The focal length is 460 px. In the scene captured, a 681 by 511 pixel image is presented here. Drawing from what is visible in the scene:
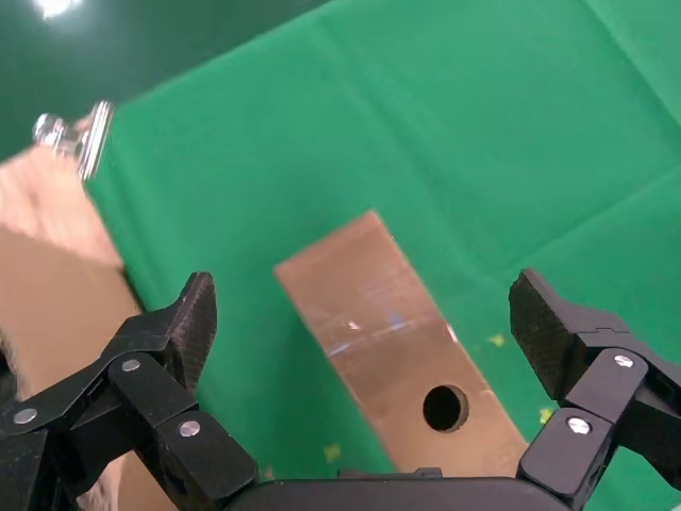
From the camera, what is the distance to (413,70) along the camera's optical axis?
1.490 feet

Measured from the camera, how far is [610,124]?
0.467 m

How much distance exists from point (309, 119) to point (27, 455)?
0.395 m

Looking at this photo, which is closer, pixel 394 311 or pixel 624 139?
pixel 394 311

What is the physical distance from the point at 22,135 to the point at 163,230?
0.504 ft

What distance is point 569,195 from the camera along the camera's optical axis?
456 millimetres

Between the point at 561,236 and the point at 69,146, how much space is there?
1.535 ft

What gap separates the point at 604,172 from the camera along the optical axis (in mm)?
461

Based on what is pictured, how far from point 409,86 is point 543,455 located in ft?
1.390

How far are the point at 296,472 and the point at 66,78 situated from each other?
41.5 cm

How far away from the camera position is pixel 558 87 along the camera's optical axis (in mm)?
466

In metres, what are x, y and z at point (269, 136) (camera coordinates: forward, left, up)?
(0.435, 0.066, 0.111)

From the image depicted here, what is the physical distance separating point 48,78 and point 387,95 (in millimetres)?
316

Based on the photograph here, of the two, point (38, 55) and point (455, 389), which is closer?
point (455, 389)

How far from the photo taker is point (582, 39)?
1.553ft

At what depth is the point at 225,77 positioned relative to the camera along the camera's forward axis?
0.436m

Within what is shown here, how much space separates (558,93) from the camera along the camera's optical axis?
46.5cm

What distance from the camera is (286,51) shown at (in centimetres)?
44.5

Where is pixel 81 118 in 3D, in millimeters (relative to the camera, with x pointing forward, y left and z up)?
(420, 238, 125)

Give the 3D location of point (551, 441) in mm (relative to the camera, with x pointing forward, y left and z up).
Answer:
(82, -37, -33)

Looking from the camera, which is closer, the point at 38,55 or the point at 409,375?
the point at 409,375
